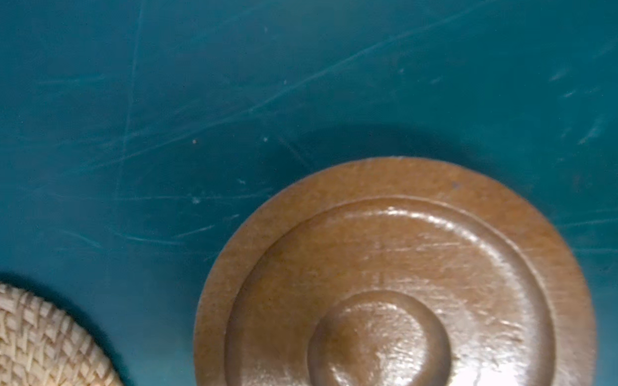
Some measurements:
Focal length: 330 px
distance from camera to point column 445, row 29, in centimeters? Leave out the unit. 9.5
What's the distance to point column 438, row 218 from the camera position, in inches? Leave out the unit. 3.7
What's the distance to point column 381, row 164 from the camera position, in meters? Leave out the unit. 0.091
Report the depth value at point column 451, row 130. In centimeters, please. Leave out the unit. 9.8
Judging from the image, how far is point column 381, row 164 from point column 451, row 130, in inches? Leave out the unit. 0.9
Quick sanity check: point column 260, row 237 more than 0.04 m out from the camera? Yes
